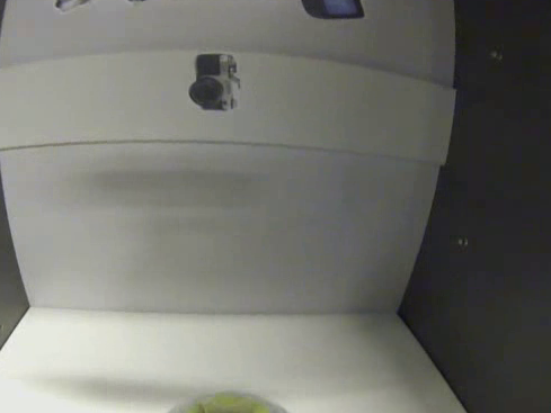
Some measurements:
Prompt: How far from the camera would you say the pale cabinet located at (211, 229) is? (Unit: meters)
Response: 0.27 m.

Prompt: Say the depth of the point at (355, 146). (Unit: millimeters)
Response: 263 mm.

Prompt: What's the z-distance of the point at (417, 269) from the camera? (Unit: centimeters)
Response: 30 cm.

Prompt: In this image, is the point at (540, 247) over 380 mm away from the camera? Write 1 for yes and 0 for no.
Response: 0

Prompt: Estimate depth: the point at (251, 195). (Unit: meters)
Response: 0.26 m.

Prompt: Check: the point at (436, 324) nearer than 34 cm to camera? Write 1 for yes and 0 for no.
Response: 1

